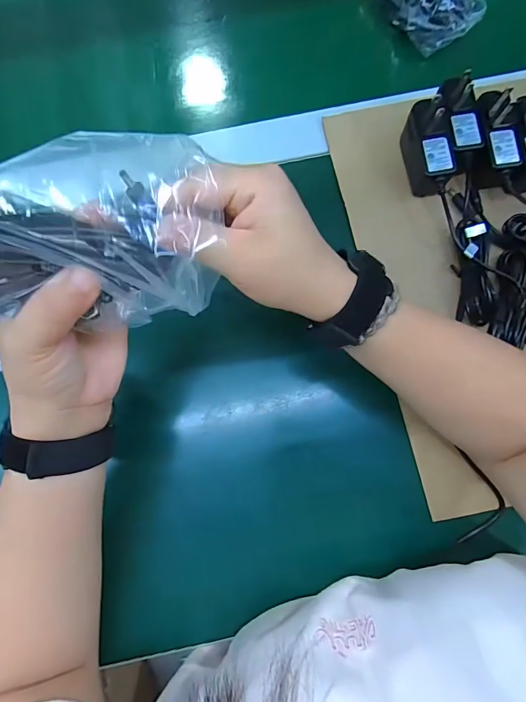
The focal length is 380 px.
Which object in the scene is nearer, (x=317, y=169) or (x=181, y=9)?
(x=317, y=169)

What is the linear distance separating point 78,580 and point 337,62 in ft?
2.138

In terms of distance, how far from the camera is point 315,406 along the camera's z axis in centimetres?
33.6

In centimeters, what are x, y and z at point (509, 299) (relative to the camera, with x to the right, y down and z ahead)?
(21.0, -4.4, 32.4)

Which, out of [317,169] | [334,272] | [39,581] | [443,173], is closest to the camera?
[334,272]

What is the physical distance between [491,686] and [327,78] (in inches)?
25.70

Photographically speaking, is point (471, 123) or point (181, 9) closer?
point (471, 123)

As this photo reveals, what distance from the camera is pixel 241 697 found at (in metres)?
0.180

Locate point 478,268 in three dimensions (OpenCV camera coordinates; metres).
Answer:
(0.187, -0.072, 0.331)

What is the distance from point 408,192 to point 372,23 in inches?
10.18

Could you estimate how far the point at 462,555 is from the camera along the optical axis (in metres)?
0.295

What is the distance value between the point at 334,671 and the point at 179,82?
539 millimetres

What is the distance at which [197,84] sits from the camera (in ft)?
1.436

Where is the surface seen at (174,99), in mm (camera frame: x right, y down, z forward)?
(-99, -283, 429)

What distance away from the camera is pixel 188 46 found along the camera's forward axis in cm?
43.7

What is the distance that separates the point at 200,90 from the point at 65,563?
48.5cm

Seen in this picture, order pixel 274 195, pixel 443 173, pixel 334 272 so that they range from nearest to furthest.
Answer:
pixel 274 195 → pixel 334 272 → pixel 443 173

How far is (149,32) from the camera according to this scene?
0.423 m

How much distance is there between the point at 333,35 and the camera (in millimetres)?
501

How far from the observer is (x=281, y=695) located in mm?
180

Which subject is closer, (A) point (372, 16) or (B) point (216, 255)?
(B) point (216, 255)

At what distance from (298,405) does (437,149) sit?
255 mm

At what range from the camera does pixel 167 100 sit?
16.75 inches
